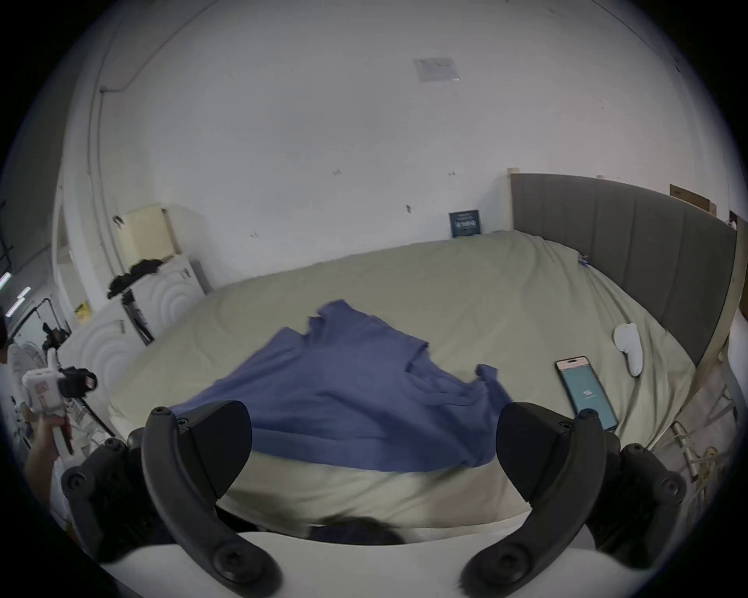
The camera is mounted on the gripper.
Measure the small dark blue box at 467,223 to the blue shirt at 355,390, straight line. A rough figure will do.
112 cm

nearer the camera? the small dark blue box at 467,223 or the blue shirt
the blue shirt

